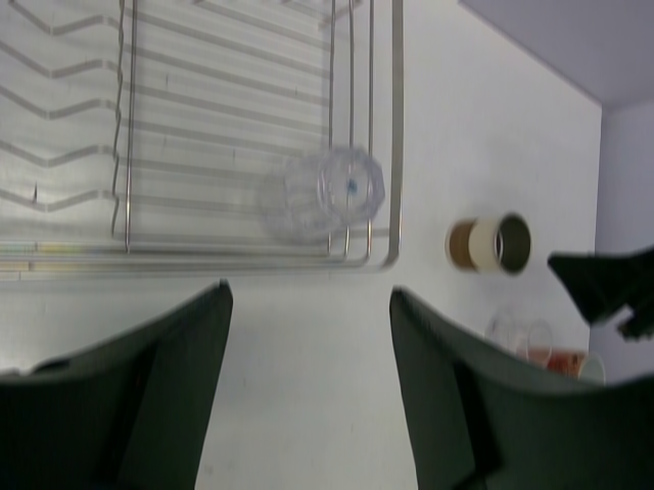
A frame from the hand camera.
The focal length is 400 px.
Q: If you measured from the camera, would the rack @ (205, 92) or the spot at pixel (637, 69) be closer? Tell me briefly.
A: Going with the rack @ (205, 92).
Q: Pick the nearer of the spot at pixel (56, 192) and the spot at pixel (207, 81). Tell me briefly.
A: The spot at pixel (56, 192).
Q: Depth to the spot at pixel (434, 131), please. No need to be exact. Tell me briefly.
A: Around 54 cm.
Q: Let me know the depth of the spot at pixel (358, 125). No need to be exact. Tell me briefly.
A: Maybe 47 cm.
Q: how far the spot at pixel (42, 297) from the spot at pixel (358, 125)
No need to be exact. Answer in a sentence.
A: The distance is about 36 cm.
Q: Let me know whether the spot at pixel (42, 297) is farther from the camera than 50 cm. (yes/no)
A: No
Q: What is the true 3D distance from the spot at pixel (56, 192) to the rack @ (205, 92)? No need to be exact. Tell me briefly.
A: ~16 cm
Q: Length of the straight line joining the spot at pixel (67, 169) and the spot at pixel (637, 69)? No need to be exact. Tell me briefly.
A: Best guess: 86 cm.
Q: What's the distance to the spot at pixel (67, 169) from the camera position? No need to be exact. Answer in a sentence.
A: Its depth is about 32 cm.
